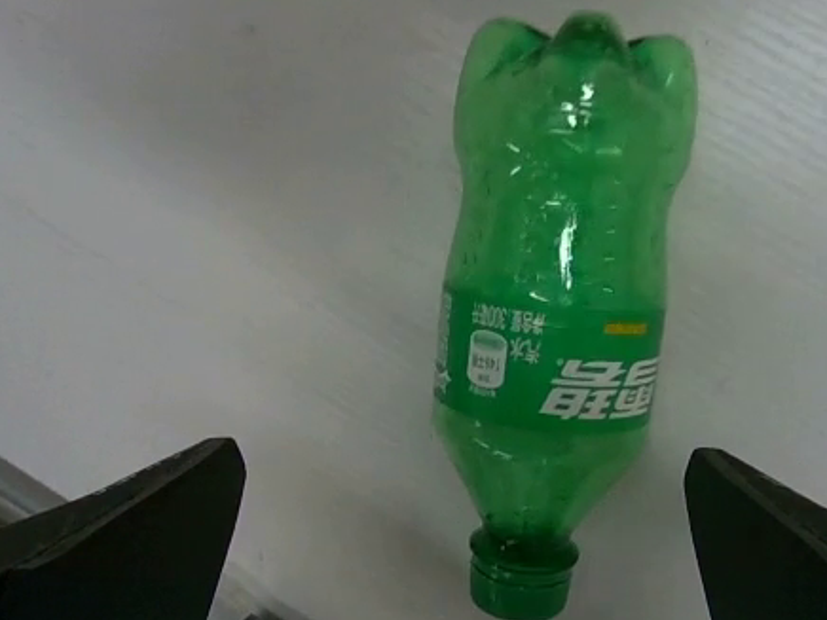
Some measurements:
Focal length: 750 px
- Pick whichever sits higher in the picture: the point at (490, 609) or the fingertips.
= the fingertips
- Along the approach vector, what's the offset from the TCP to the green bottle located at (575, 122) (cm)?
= 8
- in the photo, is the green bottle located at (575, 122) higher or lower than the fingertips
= higher
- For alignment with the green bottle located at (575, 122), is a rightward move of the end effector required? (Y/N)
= Y
